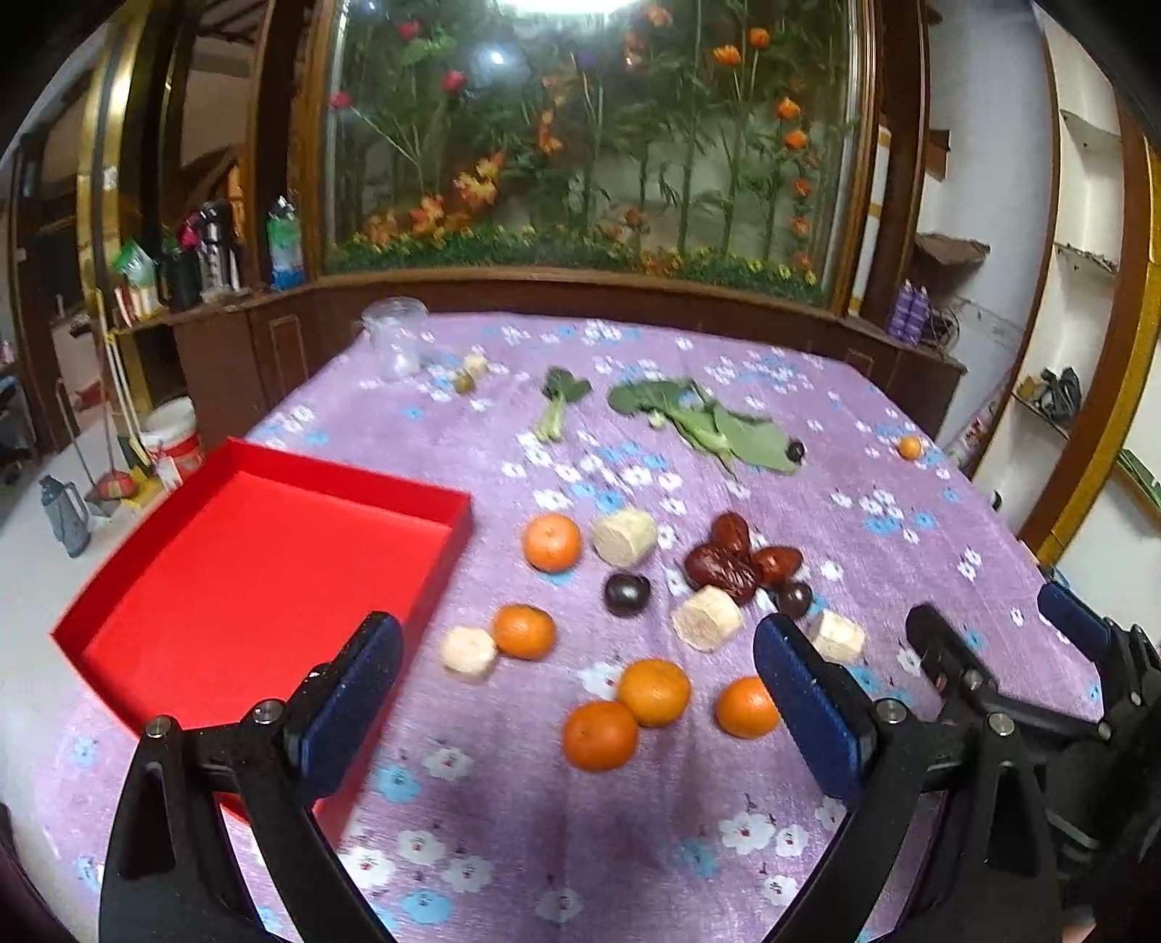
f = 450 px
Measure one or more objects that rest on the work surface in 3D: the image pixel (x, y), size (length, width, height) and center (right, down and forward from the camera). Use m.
1. dark purple round fruit: [625, 594], [0.026, 0.018, 0.020], [0.026, 0.073, 0.250] m

